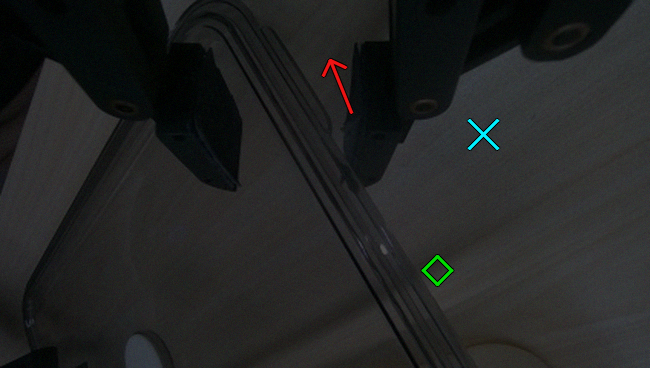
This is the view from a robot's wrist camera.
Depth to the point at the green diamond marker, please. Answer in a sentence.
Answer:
From the lens, the point at the green diamond marker is about 15.7 centimeters away.
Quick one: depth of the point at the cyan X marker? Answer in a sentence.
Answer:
In this image, the depth of the point at the cyan X marker is roughly 12.4 centimeters.
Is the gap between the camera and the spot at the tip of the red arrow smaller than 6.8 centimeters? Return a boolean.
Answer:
false
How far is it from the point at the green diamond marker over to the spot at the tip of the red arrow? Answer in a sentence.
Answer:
A straight line from the point at the green diamond marker to the spot at the tip of the red arrow would be 10.6 centimeters long.
